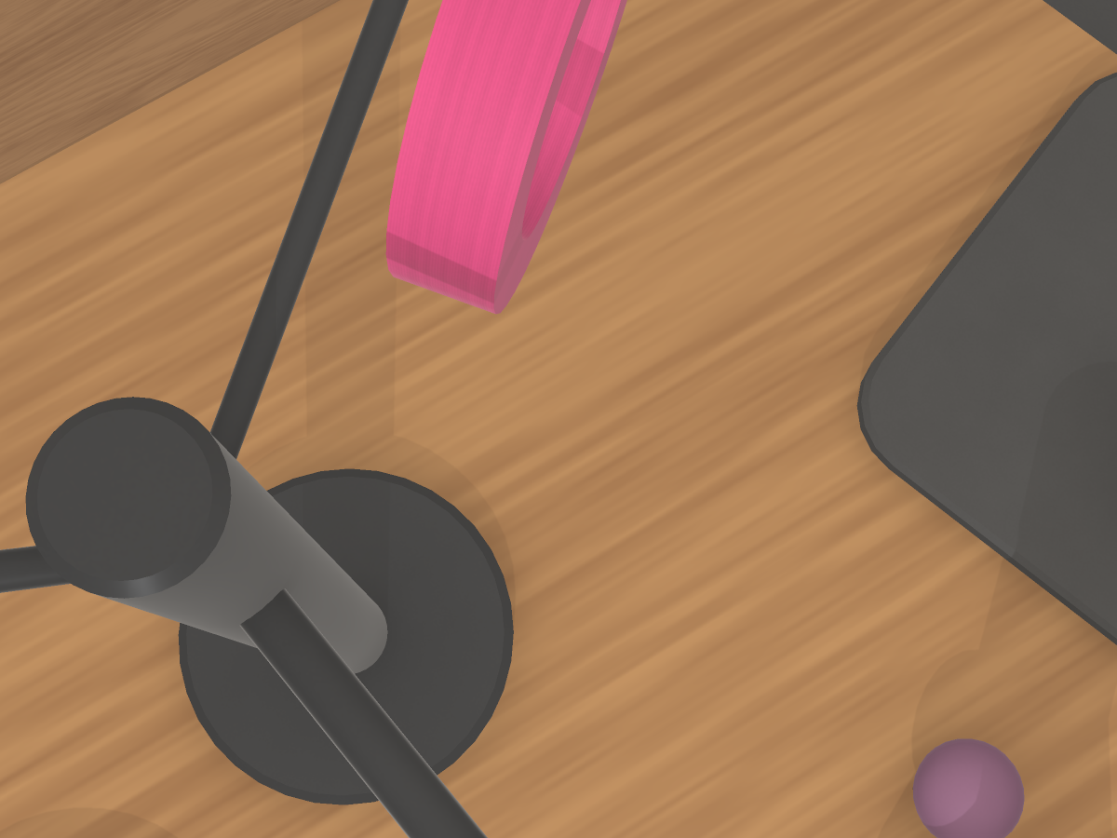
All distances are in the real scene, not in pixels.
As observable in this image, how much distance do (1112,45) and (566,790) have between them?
0.889ft

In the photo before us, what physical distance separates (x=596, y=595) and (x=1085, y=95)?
23.9 centimetres

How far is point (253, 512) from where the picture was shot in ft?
0.719

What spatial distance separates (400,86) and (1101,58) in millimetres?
245

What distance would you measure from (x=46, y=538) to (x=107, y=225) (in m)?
0.349

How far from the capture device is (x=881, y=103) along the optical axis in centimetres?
54.5

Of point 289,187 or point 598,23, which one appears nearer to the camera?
point 598,23

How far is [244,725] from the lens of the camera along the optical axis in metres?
0.482

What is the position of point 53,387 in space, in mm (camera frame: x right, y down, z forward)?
(-165, -10, 514)

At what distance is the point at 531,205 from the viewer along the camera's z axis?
37.0 centimetres

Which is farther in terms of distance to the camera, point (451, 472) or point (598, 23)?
point (451, 472)

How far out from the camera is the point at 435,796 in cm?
24.8

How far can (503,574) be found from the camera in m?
0.497

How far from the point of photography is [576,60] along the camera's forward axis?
1.246 ft

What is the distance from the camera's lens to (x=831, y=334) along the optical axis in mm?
528

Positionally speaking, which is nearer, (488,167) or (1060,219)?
(488,167)

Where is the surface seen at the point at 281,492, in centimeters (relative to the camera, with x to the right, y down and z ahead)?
(-8.7, 2.3, 49.7)
